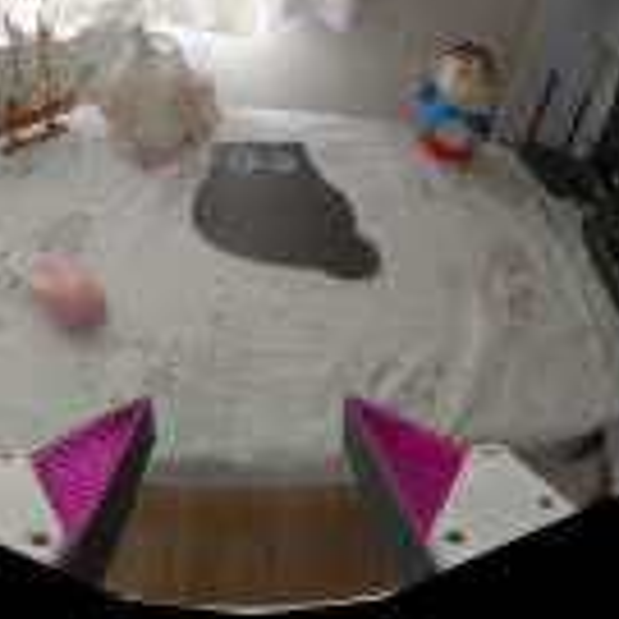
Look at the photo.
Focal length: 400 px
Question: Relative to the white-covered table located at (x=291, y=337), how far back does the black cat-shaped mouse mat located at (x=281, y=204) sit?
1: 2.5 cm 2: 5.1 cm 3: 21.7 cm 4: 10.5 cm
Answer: 4: 10.5 cm

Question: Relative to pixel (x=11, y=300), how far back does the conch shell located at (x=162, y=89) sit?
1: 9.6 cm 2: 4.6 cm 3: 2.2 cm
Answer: 1: 9.6 cm

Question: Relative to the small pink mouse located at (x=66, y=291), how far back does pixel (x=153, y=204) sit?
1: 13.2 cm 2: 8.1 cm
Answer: 1: 13.2 cm

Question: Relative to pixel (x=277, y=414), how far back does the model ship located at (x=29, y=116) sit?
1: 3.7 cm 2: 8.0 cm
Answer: 2: 8.0 cm

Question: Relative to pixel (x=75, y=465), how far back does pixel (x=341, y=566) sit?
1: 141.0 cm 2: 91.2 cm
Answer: 2: 91.2 cm

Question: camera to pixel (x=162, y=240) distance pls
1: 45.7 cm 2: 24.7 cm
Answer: 1: 45.7 cm

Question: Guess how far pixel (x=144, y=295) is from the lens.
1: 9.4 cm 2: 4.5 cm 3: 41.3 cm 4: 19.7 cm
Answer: 3: 41.3 cm

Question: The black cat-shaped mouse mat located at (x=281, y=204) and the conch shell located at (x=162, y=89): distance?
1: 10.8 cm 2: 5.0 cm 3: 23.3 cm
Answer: 3: 23.3 cm

